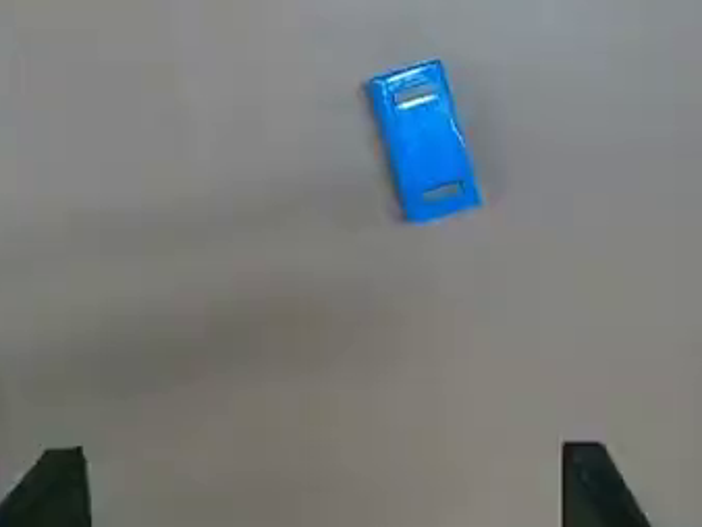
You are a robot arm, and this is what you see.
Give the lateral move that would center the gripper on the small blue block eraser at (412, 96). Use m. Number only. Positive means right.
+0.032
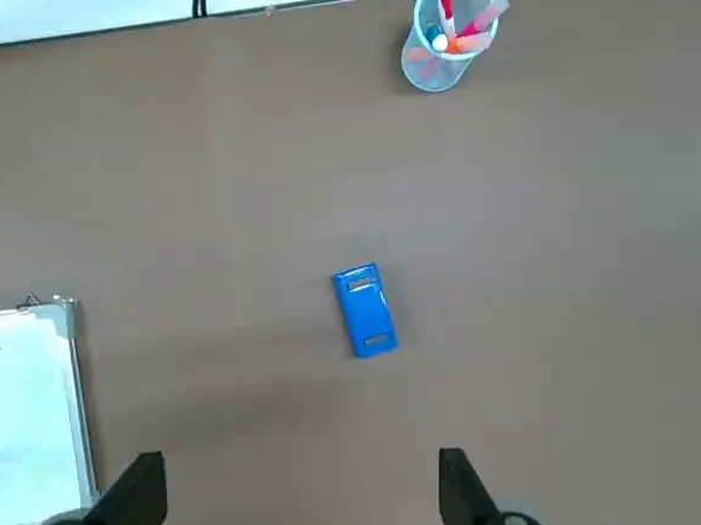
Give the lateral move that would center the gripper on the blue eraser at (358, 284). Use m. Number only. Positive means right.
+0.039
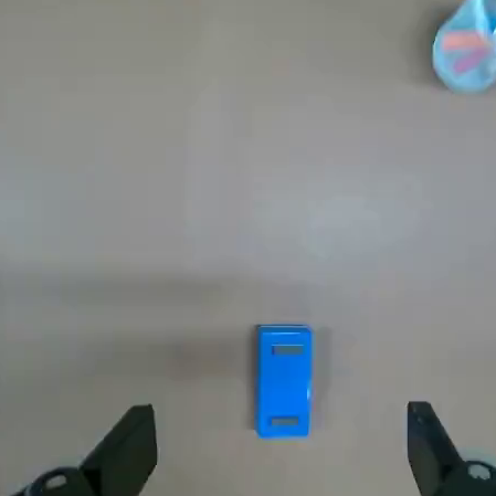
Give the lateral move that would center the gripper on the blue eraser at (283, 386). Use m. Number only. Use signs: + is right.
-0.017
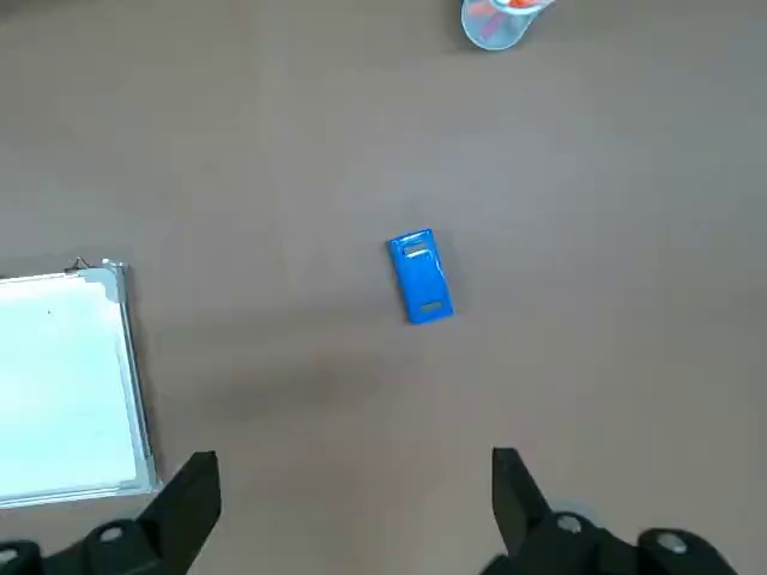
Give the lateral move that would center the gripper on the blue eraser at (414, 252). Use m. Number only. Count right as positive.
+0.041
